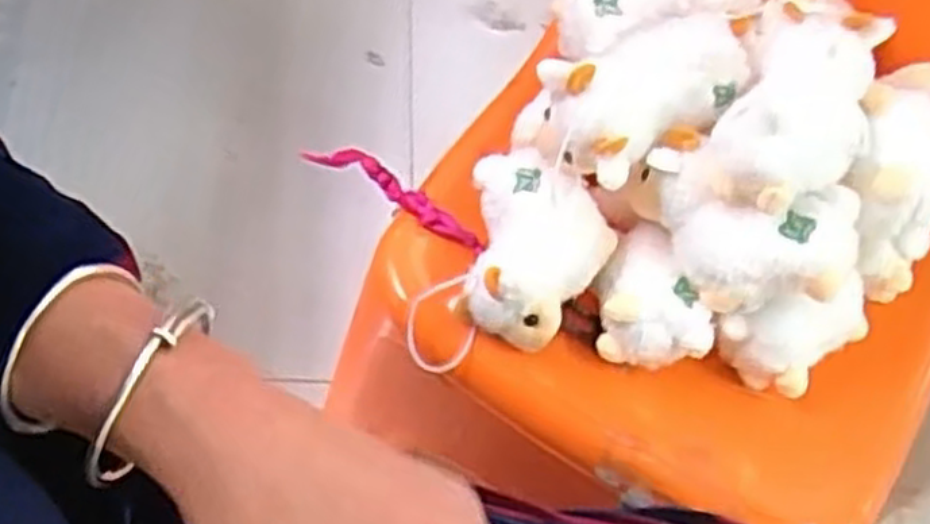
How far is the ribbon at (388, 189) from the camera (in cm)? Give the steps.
Edge pixels: (308, 151), (480, 251)
Actual span: about 12.6 cm
Span in pixels = sqrt((480 - 308)^2 + (251 - 151)^2) = 199 px
Focal length: about 980 px
Depth = focal length * actual span / span in pixels = 980 * 12.6 / 199 = 62.1 cm
